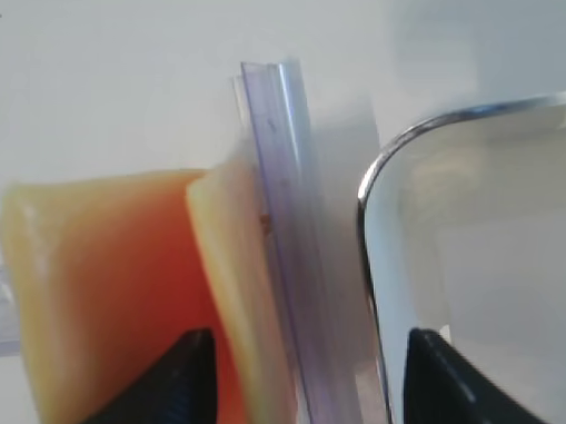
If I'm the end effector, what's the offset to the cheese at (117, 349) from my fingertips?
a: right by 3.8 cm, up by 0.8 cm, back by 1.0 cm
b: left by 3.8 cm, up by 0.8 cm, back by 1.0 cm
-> b
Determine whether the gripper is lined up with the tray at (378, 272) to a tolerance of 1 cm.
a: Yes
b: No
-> b
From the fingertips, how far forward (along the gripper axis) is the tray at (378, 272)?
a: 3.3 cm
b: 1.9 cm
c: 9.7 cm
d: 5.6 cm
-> d
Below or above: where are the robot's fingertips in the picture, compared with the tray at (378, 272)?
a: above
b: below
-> b
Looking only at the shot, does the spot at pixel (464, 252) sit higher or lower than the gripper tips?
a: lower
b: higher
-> b
